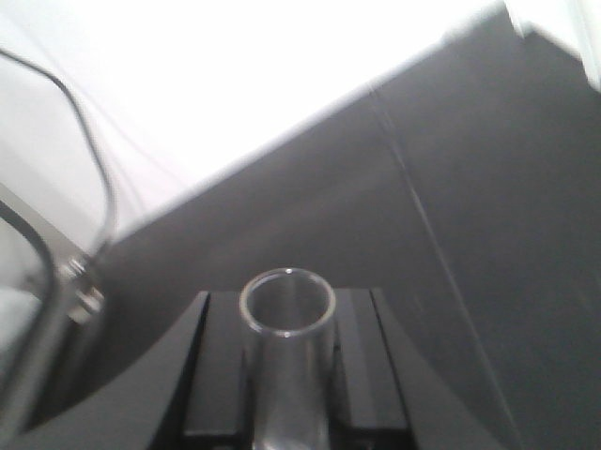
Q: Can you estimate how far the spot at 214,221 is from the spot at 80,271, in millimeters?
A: 168 mm
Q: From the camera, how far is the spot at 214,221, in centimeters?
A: 58.2 cm
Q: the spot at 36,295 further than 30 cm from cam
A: yep
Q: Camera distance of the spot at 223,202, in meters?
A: 0.607 m
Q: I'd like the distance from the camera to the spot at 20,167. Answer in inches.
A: 24.9 in
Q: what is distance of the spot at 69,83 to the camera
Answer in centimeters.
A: 56.6 cm
